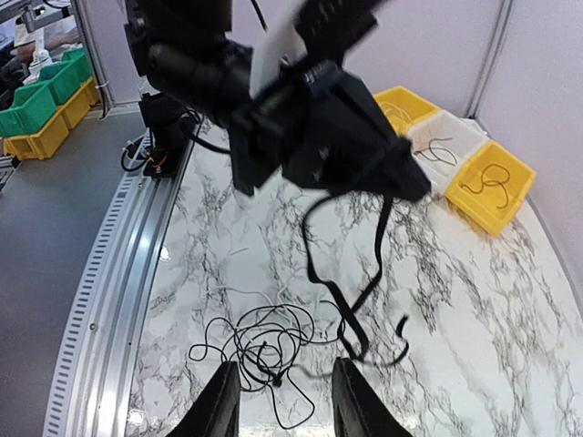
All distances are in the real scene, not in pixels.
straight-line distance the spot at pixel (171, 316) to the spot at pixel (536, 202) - 732 millimetres.
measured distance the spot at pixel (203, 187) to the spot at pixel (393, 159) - 430 millimetres.
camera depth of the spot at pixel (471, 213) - 463 millimetres.
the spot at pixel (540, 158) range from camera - 511 millimetres.
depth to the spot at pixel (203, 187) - 540 millimetres.
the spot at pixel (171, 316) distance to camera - 383 millimetres.
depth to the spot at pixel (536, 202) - 533 millimetres.
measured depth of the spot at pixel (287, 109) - 147 millimetres.
